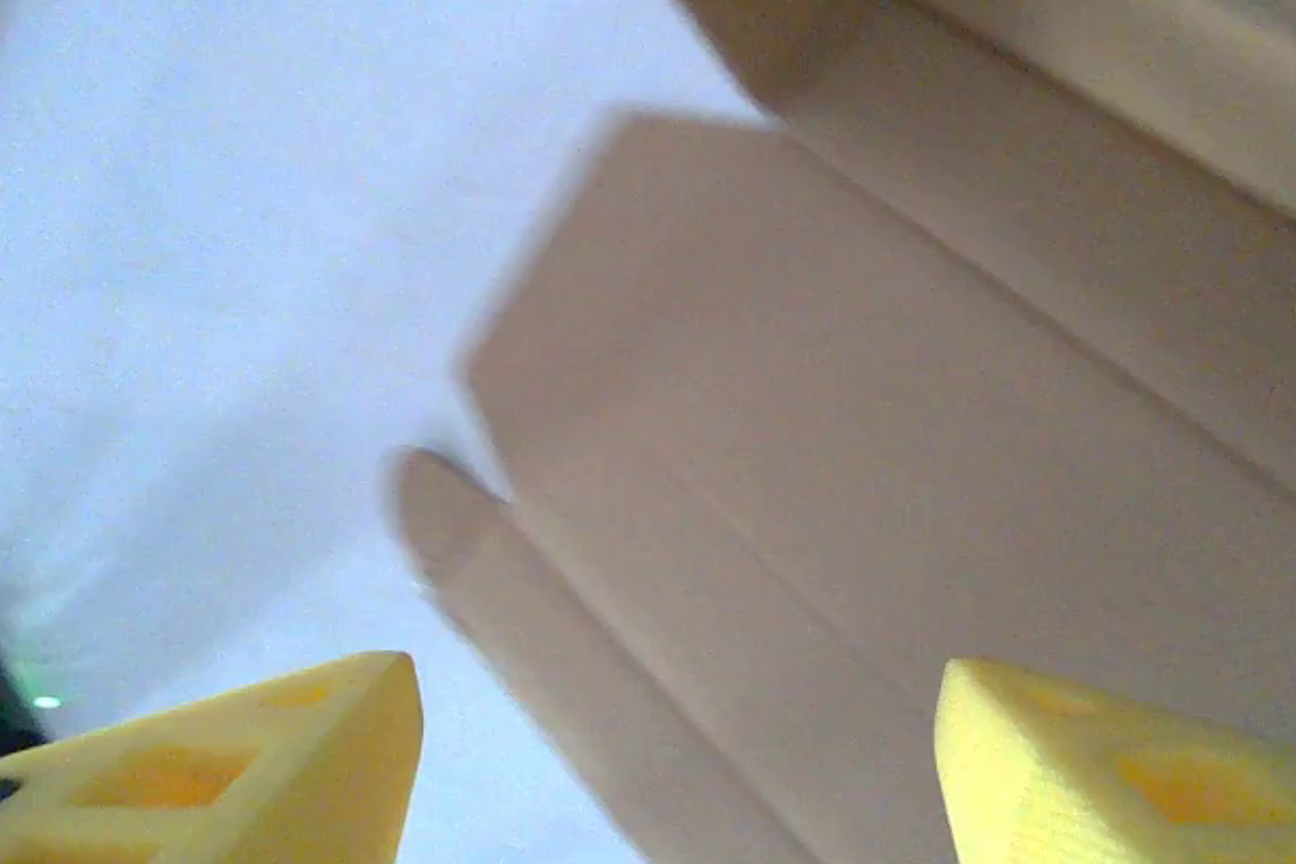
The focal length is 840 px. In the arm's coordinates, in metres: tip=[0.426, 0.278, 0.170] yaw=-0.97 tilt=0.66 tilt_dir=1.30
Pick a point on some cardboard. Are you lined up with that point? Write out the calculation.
Cardboard: pixel (916, 377)
Spot straight below the gripper: (924, 527)
Error right in the picture ≈ -0.003 m
Error up in the picture ≈ 0.042 m
Picture right, in the arm's axes = (cos(yaw), sin(yaw)) = (cos(-0.97), sin(-0.97)) = (0.565, -0.825)
Picture up, in the arm's axes = (-sin(yaw), cos(yaw)) = (0.825, 0.565)
Move = error right × picture right + error up × picture up = -0.003 × (0.565, -0.825) + 0.042 × (0.825, 0.565) = (0.033, 0.026) m
Goal = tip + move = (0.426, 0.278) + (0.033, 0.026) = (0.459, 0.304) m
Distance to move = √(0.033² + 0.026²) = 0.042 m
Lined up (within 0.02 m)? 0.042 ≥ 0.02, so no
